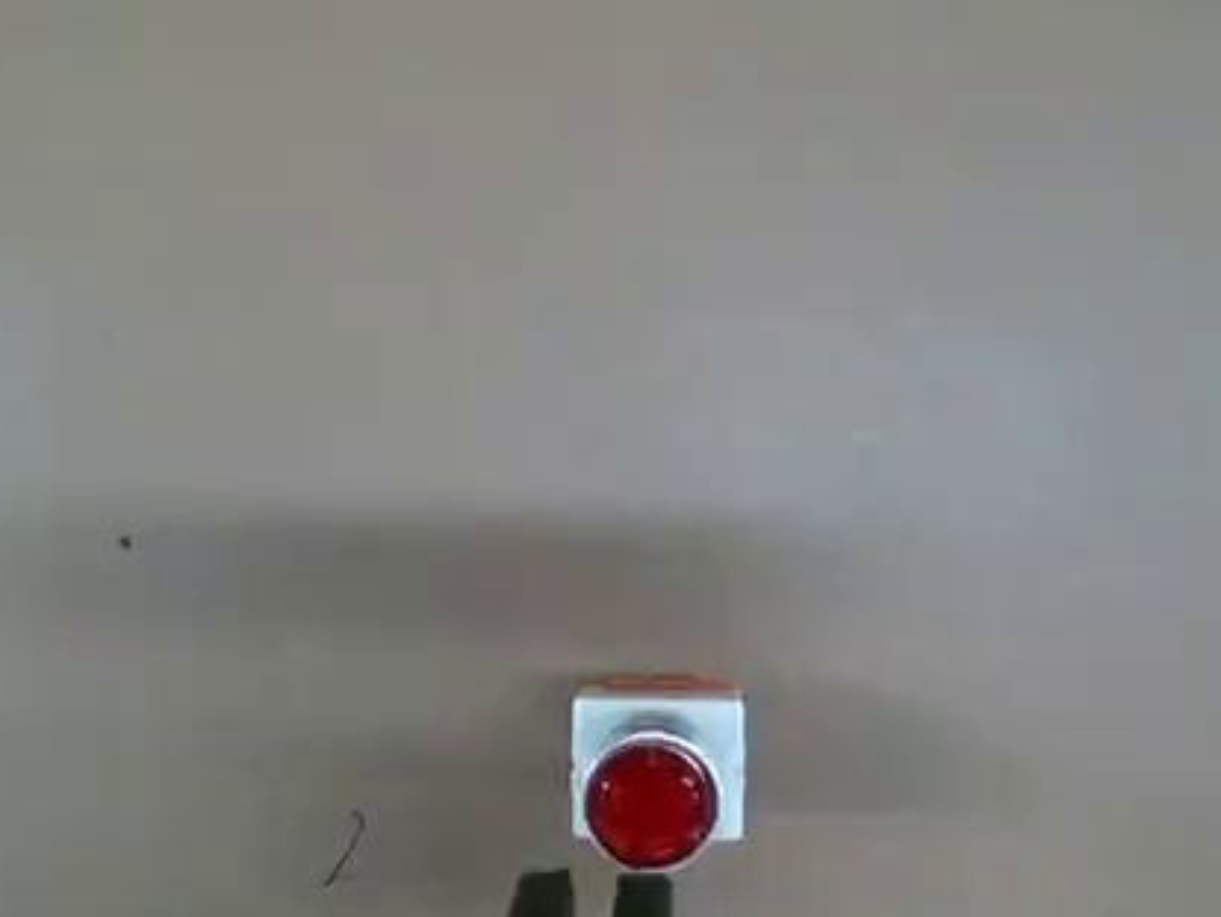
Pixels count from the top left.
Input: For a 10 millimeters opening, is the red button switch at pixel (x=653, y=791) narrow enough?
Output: no
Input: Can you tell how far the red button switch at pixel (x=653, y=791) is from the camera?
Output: Depth: 0.21 meters.
